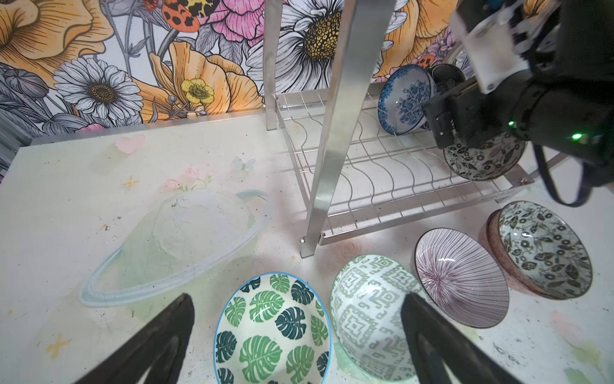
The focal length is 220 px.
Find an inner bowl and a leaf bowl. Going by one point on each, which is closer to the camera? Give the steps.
Inner bowl: pixel (459, 274), depth ≈ 31.0 cm
Leaf bowl: pixel (273, 344), depth ≈ 26.4 cm
Compare the depths: 26.4 < 31.0
Closer to the camera: leaf bowl
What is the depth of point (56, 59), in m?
0.354
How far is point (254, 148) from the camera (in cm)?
43.5
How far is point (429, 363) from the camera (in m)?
0.082
